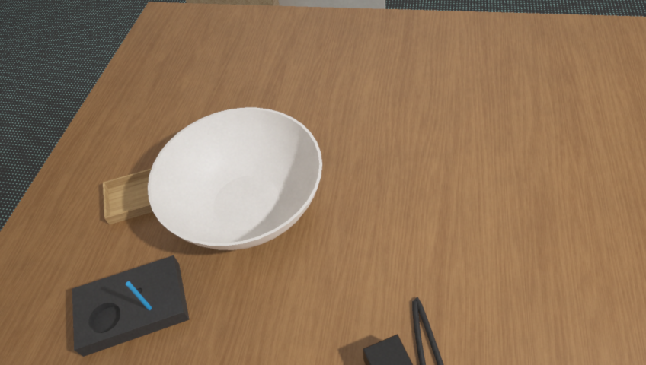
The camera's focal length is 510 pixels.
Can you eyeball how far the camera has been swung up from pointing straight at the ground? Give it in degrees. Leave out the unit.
38

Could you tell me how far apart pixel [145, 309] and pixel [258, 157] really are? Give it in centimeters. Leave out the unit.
22.0

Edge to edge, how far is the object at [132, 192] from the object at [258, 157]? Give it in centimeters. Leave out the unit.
2.7

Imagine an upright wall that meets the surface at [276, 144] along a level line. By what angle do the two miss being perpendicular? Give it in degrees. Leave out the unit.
53

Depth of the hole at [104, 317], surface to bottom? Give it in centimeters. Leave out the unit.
1.1

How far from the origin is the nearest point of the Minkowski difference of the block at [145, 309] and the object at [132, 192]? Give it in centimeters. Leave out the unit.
8.2

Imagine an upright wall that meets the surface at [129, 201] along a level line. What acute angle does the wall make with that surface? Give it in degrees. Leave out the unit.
90

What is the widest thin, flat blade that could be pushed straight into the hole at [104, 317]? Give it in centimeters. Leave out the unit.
3.2

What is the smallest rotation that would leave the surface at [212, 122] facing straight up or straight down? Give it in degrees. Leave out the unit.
73

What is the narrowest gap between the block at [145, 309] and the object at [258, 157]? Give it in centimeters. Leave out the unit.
2.6

